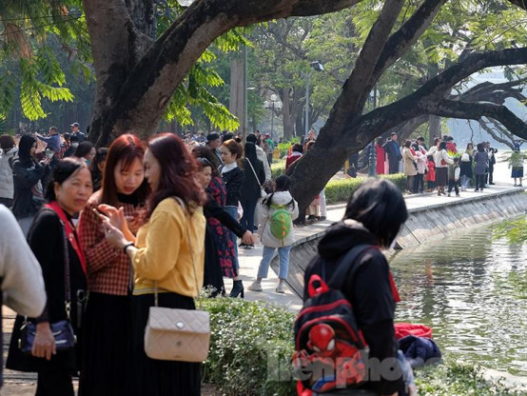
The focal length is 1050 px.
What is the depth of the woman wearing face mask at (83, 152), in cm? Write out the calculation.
Opposite edges: (78, 145), (94, 157)
True size ~ 19.2 cm
Apparent size = sqrt((94 - 78)**2 + (157 - 145)**2) = 20 px
Distance from the camera = focal length * true size / apparent size = 1050 * 19.2 / 20 = 1008.0 cm
